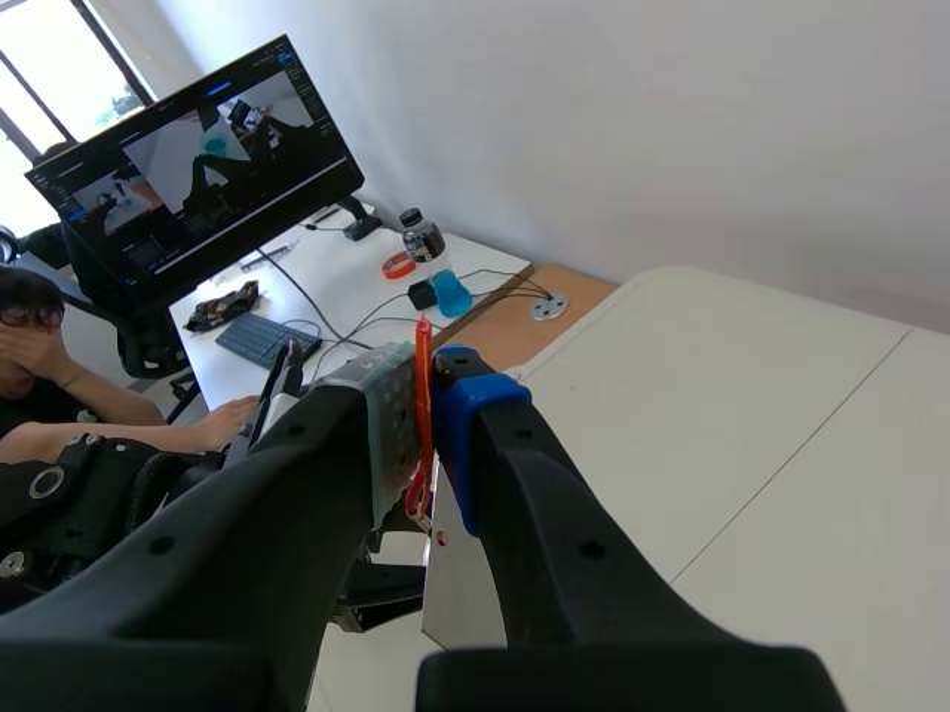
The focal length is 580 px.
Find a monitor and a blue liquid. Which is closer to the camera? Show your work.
Monitor: pixel (202, 177), depth: about 129.8 cm
Blue liquid: pixel (453, 300), depth: about 115.8 cm
Compare the depths: 115.8 < 129.8
Answer: blue liquid
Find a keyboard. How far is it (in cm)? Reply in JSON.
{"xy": [253, 337], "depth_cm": 141.8}
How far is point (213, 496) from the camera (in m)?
0.073
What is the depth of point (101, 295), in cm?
240.4
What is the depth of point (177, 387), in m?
2.827
